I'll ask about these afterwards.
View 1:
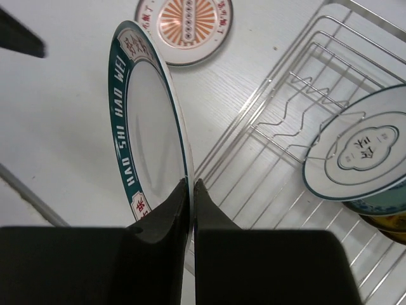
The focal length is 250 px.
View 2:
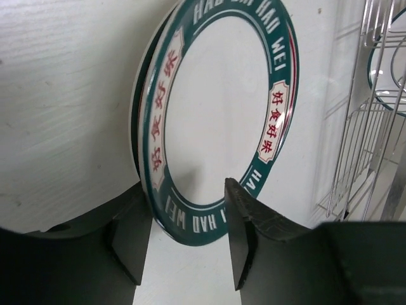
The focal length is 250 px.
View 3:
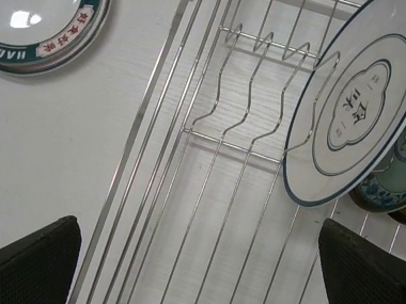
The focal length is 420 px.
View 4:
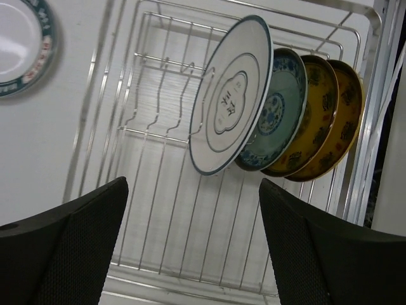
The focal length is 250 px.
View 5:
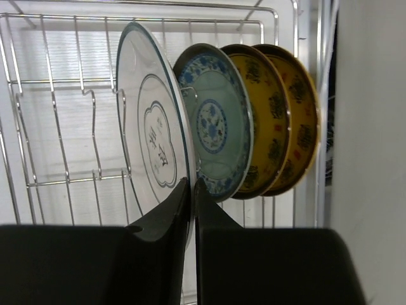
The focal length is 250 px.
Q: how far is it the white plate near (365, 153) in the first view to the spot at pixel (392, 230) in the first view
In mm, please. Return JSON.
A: {"estimate_mm": 99}
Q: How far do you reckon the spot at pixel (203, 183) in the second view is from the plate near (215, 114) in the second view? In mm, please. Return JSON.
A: {"estimate_mm": 58}
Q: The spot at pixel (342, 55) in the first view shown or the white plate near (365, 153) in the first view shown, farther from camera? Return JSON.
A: {"estimate": "spot at pixel (342, 55) in the first view shown"}
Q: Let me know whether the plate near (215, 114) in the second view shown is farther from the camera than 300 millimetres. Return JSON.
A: {"estimate": false}
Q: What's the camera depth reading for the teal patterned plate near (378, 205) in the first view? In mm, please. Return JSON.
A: {"estimate_mm": 314}
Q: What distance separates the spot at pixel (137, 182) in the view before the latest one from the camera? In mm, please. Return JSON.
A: {"estimate_mm": 381}
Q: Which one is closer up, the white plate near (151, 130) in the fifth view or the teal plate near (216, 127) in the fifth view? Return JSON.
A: {"estimate": "white plate"}
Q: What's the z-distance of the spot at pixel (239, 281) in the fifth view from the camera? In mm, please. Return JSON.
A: {"estimate_mm": 30}
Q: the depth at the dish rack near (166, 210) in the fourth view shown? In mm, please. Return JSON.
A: {"estimate_mm": 382}
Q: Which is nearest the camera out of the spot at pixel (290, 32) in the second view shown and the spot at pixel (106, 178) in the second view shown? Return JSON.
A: {"estimate": "spot at pixel (106, 178) in the second view shown"}
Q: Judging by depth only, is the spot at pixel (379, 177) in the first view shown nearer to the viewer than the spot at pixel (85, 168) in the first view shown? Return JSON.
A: {"estimate": true}
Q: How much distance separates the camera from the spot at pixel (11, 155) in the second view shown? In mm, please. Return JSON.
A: {"estimate_mm": 115}
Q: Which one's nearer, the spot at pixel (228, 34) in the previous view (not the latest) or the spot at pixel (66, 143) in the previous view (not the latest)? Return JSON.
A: {"estimate": "spot at pixel (228, 34) in the previous view (not the latest)"}
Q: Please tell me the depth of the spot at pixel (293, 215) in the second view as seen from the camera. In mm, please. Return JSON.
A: {"estimate_mm": 405}
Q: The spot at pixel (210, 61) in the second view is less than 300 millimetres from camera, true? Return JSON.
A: {"estimate": true}
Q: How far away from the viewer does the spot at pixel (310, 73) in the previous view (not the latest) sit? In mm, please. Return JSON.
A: {"estimate_mm": 293}
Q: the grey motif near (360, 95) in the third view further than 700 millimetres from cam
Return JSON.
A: {"estimate": false}
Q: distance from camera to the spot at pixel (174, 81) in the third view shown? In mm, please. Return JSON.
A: {"estimate_mm": 446}
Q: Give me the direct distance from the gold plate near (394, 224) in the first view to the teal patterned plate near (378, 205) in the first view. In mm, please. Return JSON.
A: {"estimate_mm": 29}
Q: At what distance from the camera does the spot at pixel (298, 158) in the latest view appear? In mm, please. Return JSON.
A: {"estimate_mm": 224}
